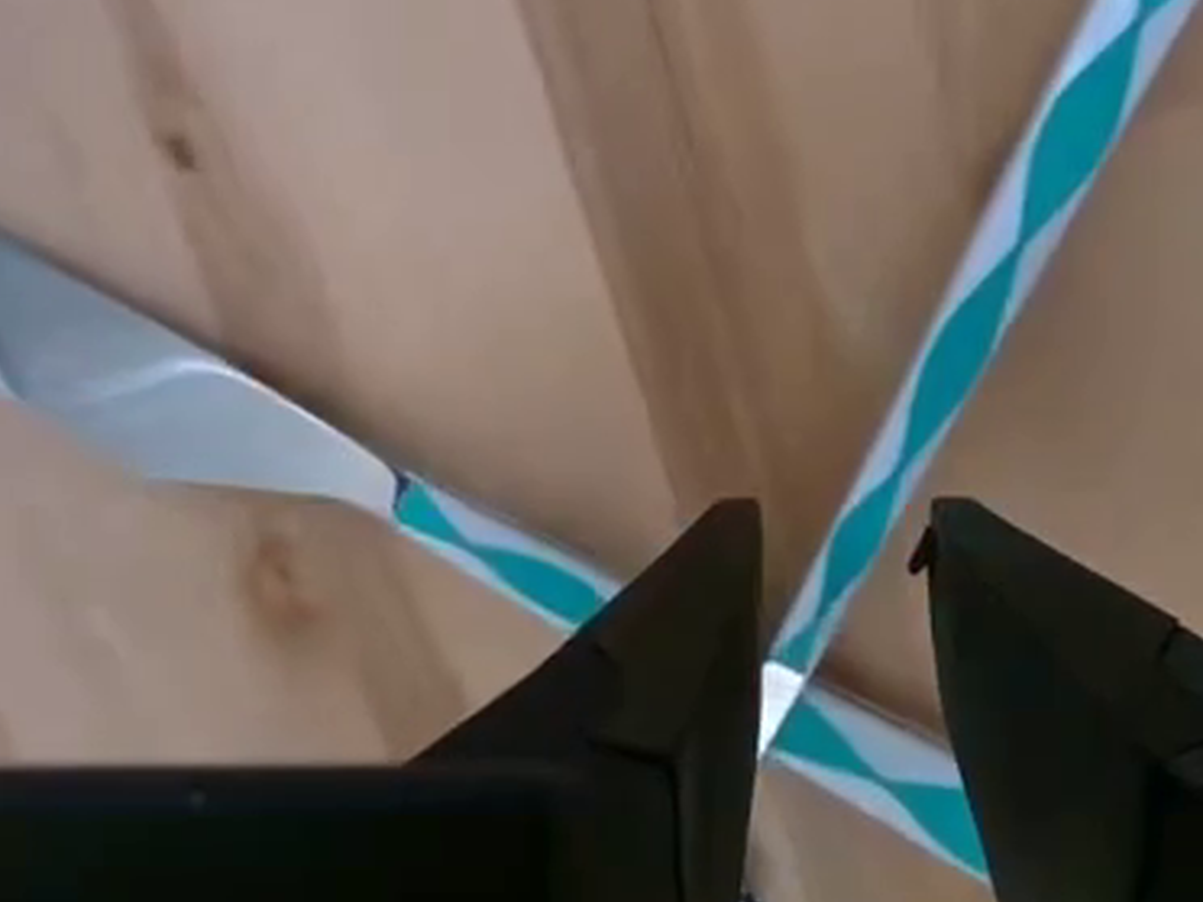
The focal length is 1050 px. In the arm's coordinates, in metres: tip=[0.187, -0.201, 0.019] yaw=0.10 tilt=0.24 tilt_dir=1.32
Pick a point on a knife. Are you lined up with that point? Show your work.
Knife: pixel (40, 360)
Going straight down, the gripper lands at: (830, 514)
Error right in the image ≈ -0.098 m
Error up in the image ≈ 0.018 m
Image right, in the arm's axes = (cos(yaw), sin(yaw)) = (cos(0.10), sin(0.10)) = (0.995, 0.100)
Image up, in the arm's axes = (-sin(yaw), cos(yaw)) = (-0.100, 0.995)
Move = error right × image right + error up × image up = -0.098 × (0.995, 0.100) + 0.018 × (-0.100, 0.995) = (-0.099, 0.008) m
New position = tip + move = (0.187, -0.201) + (-0.099, 0.008) = (0.088, -0.193) m
Length of the move = √((-0.099)² + 0.008²) = 0.099 m
Lined up (within 0.02 m)? 0.099 ≥ 0.02, so no
